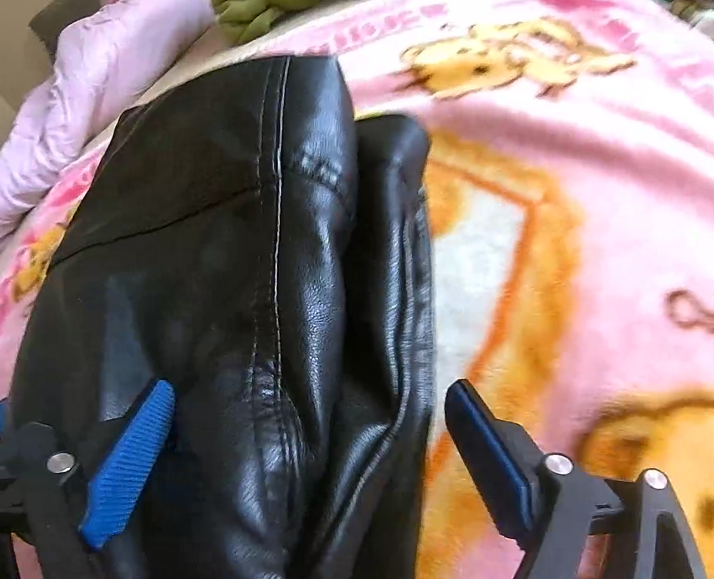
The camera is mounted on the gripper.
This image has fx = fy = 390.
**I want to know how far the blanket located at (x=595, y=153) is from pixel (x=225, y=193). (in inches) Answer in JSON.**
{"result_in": 8.2}

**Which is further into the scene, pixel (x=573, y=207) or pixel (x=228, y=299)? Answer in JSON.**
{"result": "pixel (x=573, y=207)"}

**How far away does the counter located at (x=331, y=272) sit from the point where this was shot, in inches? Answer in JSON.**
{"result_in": null}

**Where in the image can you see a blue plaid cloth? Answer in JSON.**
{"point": null}

